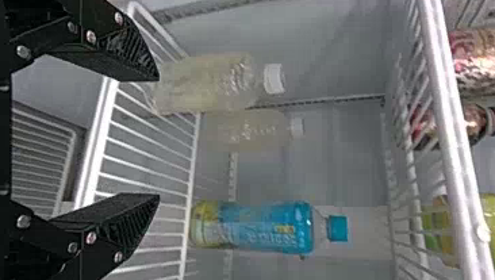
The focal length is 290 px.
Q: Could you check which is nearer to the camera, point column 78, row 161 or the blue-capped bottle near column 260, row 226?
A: the blue-capped bottle near column 260, row 226
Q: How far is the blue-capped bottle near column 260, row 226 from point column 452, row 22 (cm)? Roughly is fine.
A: 33 cm
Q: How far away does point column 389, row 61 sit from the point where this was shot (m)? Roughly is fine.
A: 0.41 m
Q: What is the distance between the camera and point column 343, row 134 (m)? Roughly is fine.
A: 0.54 m
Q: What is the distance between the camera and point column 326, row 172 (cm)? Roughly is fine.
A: 53 cm
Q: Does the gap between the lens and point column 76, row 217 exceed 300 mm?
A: no
